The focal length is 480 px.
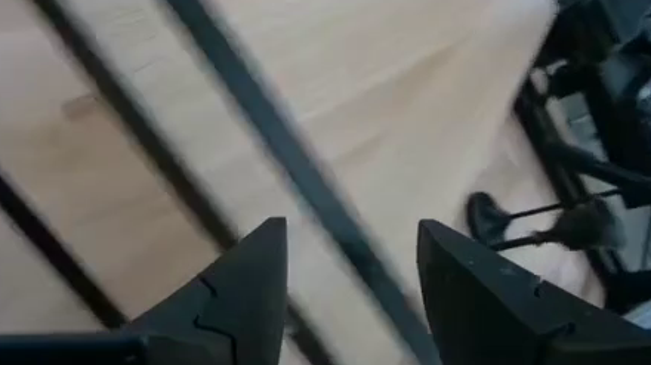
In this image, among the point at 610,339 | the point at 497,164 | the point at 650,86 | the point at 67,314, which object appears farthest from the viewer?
the point at 650,86

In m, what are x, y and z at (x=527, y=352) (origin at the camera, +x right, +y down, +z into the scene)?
(0.026, 0.022, 0.064)

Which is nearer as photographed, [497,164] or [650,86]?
[497,164]

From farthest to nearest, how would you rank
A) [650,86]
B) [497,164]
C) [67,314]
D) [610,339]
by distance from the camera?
[650,86] → [497,164] → [67,314] → [610,339]

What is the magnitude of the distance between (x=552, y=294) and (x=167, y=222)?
0.742ft

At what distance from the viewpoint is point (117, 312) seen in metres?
0.233

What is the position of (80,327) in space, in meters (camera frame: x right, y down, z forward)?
(-0.113, 0.066, 0.220)

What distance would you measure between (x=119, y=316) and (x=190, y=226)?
0.060 m

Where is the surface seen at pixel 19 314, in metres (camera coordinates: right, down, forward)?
(-0.132, 0.057, 0.205)

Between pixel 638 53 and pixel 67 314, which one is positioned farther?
pixel 638 53

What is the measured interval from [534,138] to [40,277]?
25.45 inches

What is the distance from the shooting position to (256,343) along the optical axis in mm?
74

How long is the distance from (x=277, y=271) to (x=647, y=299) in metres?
0.746

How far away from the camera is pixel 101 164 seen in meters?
0.245

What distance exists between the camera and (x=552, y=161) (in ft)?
2.269

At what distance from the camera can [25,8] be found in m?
0.237

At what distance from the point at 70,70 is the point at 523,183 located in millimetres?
558

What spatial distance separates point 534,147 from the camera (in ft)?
2.269

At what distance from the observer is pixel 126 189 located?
251mm

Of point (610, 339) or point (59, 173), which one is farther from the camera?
point (59, 173)

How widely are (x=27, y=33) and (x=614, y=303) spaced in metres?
0.764

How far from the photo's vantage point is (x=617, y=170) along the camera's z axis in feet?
2.090

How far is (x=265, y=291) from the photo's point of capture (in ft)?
0.254
